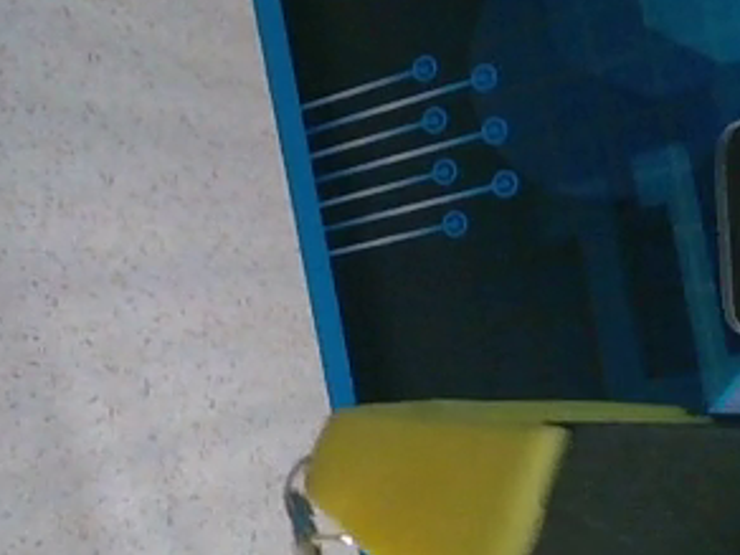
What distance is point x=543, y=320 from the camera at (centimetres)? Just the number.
68.0
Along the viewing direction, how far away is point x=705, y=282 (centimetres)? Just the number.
64.2
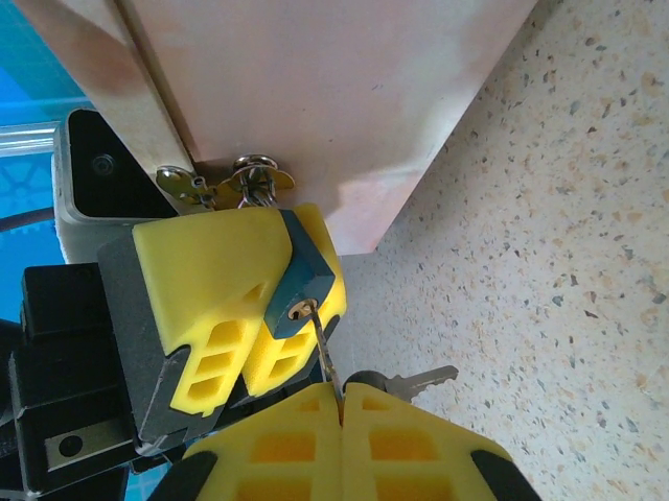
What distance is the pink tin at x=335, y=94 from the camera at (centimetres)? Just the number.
9.0
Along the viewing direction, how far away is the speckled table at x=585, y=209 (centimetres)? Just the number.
10.6
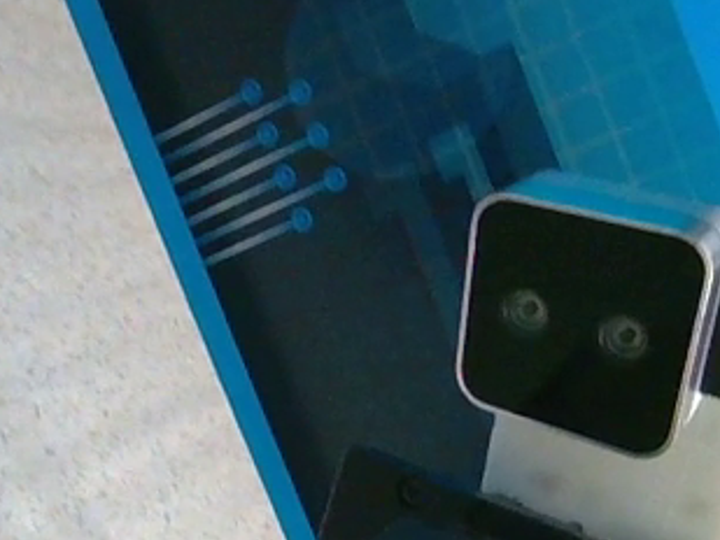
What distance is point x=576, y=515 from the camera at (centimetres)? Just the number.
17.6
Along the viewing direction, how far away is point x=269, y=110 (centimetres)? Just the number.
74.8
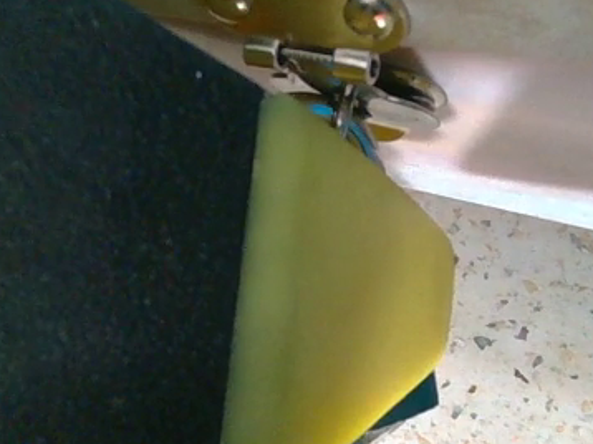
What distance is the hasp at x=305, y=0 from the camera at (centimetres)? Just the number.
7.2
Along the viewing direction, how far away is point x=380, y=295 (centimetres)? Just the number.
6.0
